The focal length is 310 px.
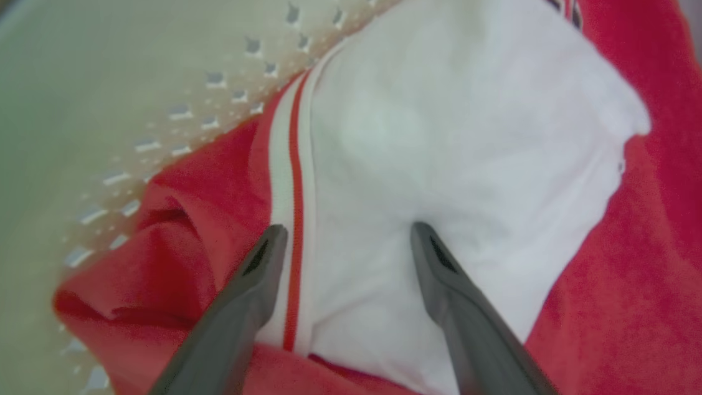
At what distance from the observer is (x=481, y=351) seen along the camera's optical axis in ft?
0.213

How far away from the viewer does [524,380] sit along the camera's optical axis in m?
0.057

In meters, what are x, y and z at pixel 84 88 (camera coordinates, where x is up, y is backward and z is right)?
(0.027, -0.071, -0.066)

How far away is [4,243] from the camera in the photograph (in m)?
0.076

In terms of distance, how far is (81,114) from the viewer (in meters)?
0.075

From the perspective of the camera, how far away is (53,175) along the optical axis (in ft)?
0.259

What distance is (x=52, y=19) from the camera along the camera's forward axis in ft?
0.182

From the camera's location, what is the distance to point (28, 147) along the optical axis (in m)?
0.069

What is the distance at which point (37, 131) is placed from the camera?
0.225 ft

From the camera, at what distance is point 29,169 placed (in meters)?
0.073
